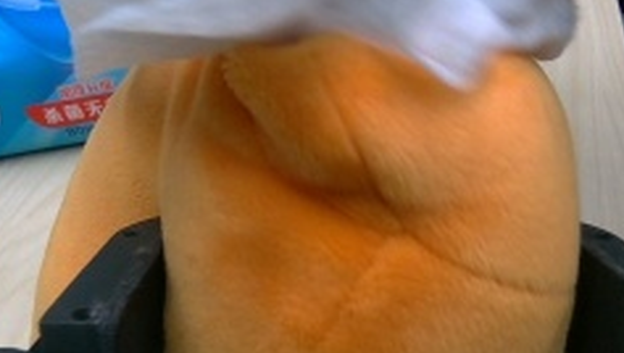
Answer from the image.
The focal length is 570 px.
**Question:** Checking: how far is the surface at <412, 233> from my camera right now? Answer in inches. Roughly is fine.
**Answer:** Roughly 3 in.

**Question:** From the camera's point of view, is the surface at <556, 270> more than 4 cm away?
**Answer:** Yep.

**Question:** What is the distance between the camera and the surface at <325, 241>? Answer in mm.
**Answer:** Roughly 69 mm.

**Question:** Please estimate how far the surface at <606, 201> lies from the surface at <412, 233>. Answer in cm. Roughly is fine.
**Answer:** Roughly 18 cm.

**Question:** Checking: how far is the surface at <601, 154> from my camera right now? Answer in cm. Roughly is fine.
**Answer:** Roughly 24 cm.

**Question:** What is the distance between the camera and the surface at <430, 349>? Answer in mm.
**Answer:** Roughly 66 mm.

